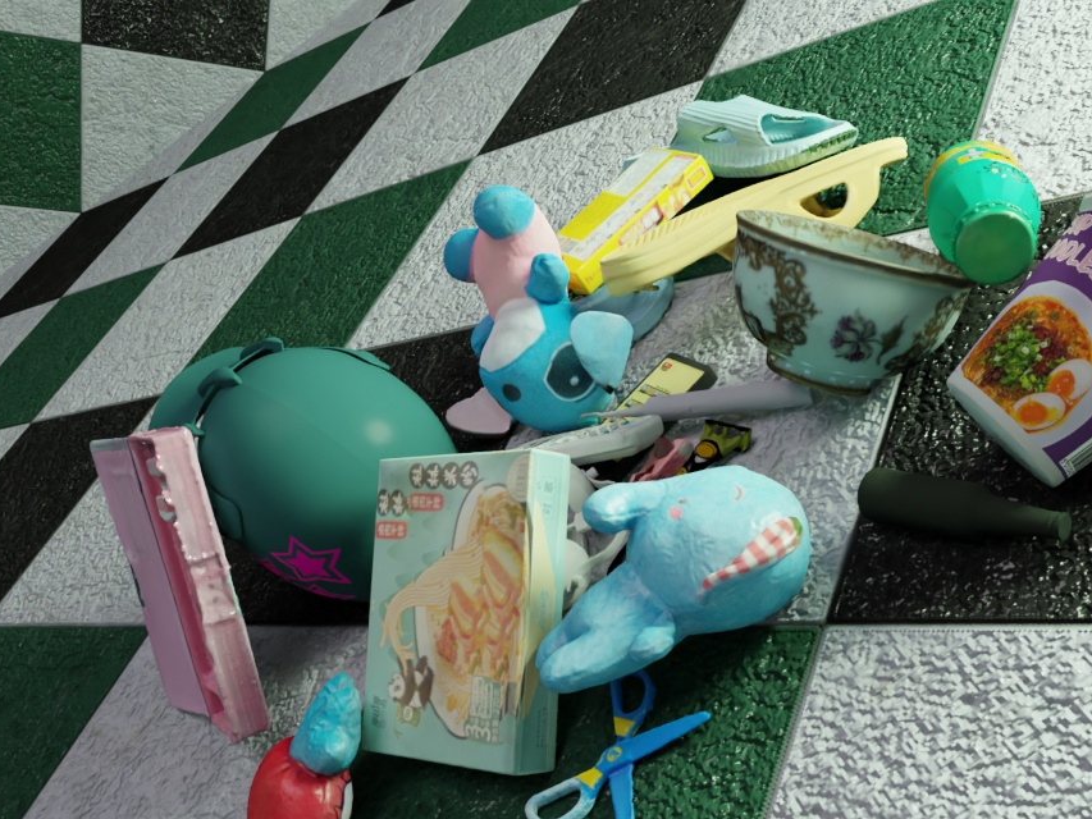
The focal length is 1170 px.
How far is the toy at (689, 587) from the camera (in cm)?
68.1
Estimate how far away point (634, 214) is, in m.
0.973
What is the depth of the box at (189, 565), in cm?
89.6
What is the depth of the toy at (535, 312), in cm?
93.0
